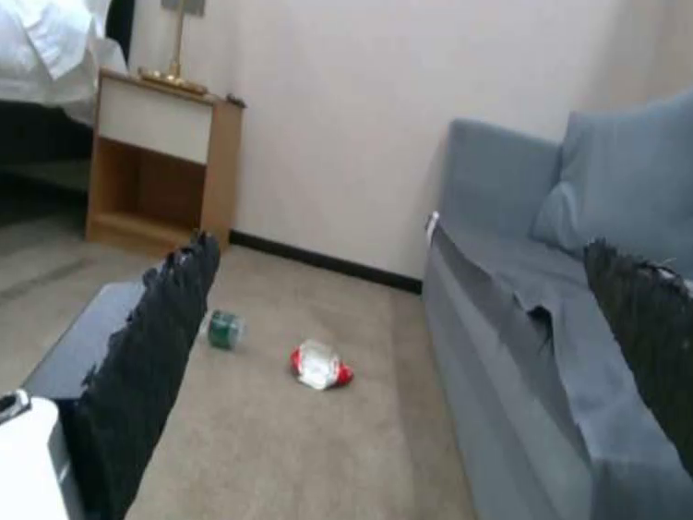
| distance from camera to point (573, 460) (cm) | 44 |
| the bottle near (223, 329) camera range (cm) | 112 |
| camera-to-point (126, 414) distance (cm) | 7 |
| depth order point (464, 216) vs point (24, 332) - farther | point (464, 216) |
| point (483, 38) depth (from camera) (cm) | 177 |
| Euclidean distance point (384, 140) to point (24, 332) (cm) | 131 |
| Euclidean point (149, 188)–the bottle near (223, 329) (cm) | 90 |
